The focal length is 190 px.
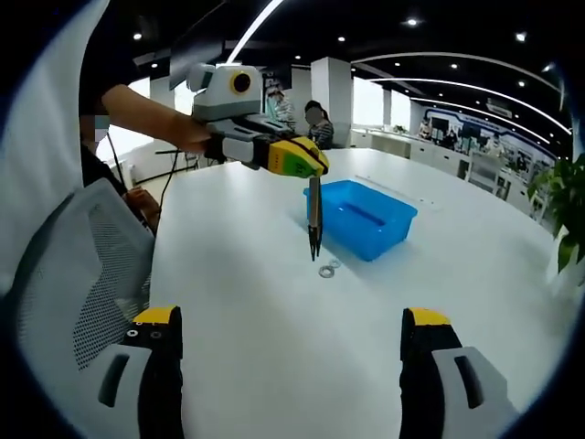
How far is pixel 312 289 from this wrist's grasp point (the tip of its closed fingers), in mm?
88

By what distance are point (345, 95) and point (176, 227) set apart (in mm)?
4761

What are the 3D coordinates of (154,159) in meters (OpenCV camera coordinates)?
(-3.171, -1.448, 3.375)

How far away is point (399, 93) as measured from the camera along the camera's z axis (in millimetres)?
4575

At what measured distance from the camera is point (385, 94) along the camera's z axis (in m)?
4.573

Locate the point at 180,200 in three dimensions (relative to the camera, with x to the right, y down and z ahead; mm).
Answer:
(-303, -60, 452)

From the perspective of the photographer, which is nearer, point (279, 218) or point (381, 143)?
point (279, 218)

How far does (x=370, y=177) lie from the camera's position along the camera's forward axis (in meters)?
0.573

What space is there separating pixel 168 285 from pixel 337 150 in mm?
1028

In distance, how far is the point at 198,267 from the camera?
0.239m

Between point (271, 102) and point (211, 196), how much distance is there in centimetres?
177.9

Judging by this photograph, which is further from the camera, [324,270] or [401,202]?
[401,202]

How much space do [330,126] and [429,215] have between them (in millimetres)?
2109

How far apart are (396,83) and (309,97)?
9.958 ft

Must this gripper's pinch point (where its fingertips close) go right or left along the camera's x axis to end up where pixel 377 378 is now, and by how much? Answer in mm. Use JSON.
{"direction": "right", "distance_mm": 67}

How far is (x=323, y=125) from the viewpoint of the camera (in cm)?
209.9

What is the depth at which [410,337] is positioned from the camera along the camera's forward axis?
0.070 metres

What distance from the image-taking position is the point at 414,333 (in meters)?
0.069

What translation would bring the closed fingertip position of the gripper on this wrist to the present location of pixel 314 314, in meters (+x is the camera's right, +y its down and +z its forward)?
(0.018, 0.031, 0.056)

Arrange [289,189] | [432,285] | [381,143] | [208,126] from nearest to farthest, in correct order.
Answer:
[208,126], [432,285], [289,189], [381,143]

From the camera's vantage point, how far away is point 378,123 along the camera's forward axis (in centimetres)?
498.5

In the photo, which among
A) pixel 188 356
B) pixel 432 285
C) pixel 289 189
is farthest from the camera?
pixel 289 189

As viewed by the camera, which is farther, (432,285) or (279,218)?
(279,218)

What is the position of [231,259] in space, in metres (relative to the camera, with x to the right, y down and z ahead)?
(-0.087, 0.050, 0.258)

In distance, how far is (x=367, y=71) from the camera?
12.749 feet

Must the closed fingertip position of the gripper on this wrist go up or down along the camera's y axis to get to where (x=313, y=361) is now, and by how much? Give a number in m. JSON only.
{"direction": "down", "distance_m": 0.058}

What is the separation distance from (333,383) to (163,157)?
4.772 meters
